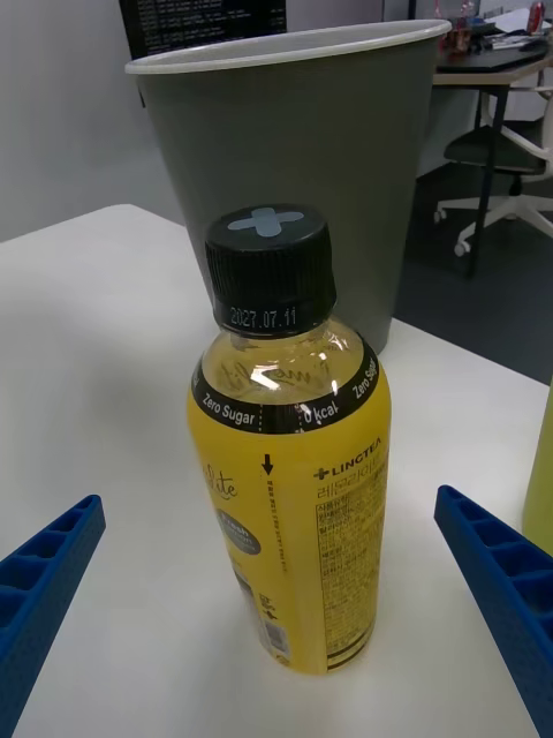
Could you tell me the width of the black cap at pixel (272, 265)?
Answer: 2.9 centimeters
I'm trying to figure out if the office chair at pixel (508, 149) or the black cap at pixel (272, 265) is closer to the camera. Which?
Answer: the black cap
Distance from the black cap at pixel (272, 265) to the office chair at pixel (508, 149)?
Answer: 211.2 centimeters
